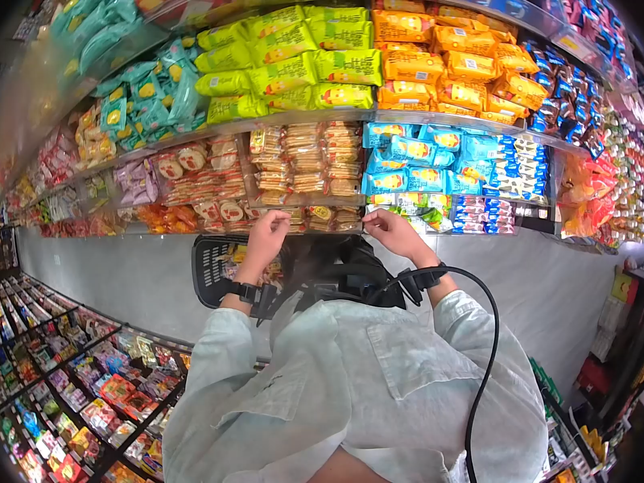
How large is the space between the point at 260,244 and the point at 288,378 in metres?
0.266

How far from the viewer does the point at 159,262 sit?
1573 millimetres

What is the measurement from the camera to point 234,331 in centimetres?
38.9

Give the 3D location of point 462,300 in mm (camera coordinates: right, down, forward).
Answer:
(249, 103, 378)

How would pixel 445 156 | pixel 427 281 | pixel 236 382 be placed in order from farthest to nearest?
1. pixel 445 156
2. pixel 427 281
3. pixel 236 382

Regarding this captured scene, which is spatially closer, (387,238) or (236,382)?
(236,382)

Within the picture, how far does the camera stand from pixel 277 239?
0.490 meters

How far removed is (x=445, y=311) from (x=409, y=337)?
13.7 cm

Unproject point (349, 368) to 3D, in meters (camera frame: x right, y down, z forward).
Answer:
(0.034, 0.157, 0.276)

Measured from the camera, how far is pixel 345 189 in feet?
1.992

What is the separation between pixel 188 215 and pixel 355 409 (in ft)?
2.708

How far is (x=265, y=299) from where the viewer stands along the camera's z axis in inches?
19.00

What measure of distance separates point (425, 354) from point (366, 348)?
8.3 centimetres

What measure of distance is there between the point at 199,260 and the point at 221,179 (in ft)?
2.209

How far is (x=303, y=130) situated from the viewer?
0.552 meters

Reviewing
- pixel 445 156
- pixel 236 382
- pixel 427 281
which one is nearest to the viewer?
pixel 236 382

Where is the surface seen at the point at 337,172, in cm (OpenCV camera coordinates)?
(3.9, -17.2, 59.9)

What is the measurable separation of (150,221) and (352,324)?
89.7 cm

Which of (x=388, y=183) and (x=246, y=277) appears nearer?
(x=246, y=277)

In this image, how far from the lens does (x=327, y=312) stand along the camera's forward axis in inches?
15.74

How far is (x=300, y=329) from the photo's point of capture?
1.404ft

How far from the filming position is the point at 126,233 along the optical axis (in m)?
0.993
